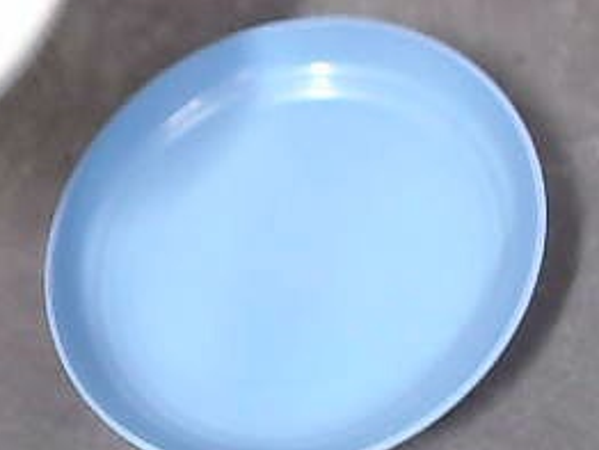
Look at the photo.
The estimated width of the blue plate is 0.20 m.
